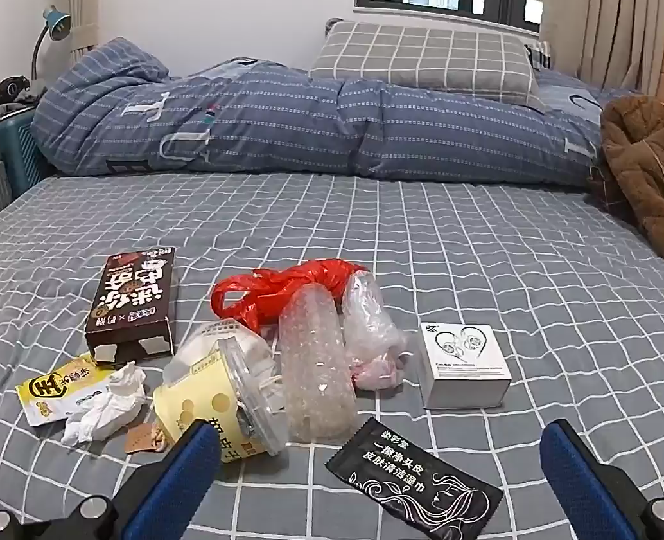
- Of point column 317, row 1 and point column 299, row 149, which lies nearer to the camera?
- Point column 299, row 149
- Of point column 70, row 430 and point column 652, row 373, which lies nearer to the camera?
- Point column 70, row 430
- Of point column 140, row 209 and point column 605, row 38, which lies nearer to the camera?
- Point column 140, row 209
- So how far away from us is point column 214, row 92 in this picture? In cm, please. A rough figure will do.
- 87 centimetres
